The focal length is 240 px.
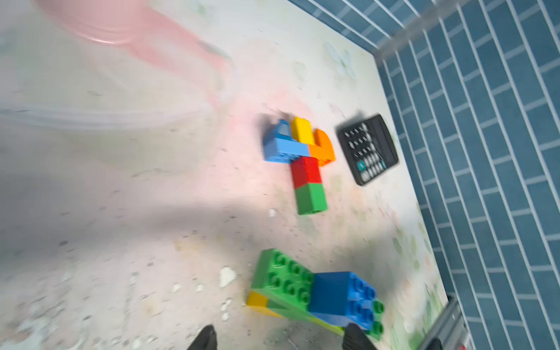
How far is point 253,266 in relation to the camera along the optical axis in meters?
0.277

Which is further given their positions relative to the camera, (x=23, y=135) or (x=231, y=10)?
(x=231, y=10)

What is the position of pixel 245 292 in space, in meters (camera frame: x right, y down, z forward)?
(-0.040, 0.125, 0.259)

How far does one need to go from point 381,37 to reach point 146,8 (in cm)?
68.3

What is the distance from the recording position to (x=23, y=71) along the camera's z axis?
0.655 feet

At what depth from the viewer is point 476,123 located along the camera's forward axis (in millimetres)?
626

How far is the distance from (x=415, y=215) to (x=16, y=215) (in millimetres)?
724

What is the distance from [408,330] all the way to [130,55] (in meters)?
0.609

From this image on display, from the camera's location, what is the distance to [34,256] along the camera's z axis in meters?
0.168

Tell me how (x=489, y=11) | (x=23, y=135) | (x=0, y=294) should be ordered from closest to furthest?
(x=0, y=294), (x=23, y=135), (x=489, y=11)

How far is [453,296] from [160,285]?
781mm

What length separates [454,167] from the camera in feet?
2.164

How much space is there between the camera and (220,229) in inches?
10.40

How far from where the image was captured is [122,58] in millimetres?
255

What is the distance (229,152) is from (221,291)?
0.154 m

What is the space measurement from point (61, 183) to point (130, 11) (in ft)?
0.529

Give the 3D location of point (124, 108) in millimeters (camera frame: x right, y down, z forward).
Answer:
(-155, -60, 240)

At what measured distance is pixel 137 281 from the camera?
0.201m

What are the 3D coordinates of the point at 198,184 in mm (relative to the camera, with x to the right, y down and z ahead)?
(-91, 11, 265)

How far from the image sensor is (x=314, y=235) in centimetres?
35.9

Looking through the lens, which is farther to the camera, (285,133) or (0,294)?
(285,133)

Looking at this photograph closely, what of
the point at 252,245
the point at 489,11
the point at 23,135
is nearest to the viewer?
the point at 23,135

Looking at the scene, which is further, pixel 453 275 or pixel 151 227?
pixel 453 275
